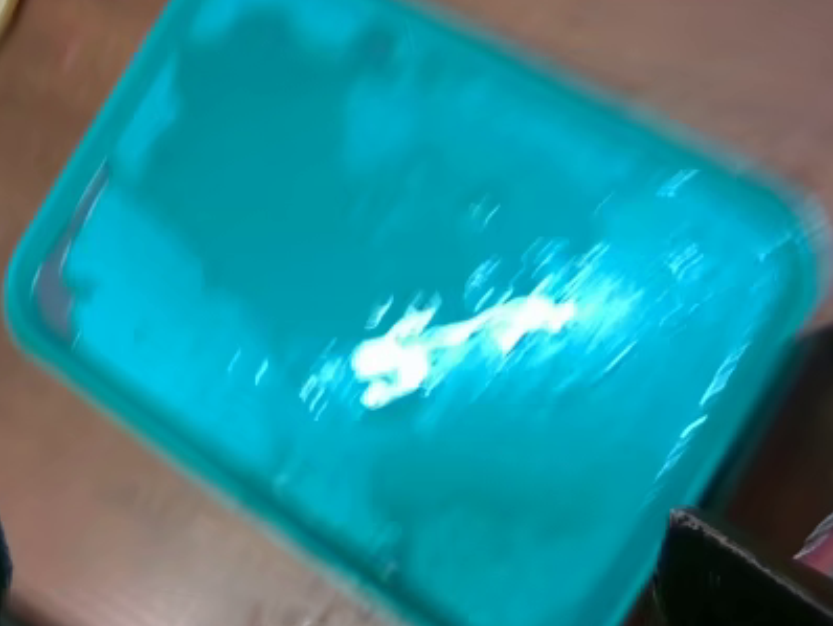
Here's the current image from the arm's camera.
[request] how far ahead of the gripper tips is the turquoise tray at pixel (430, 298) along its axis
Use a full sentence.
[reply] Moving straight along its axis, the tool tip reaches the level of the turquoise tray after 284 millimetres.
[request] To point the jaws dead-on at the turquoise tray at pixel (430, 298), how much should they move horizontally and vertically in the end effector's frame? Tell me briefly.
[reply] The gripper should go 56 millimetres right and 95 millimetres down.
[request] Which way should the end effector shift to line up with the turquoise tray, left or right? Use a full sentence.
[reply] To grasp the turquoise tray, the jaws have to slide right.
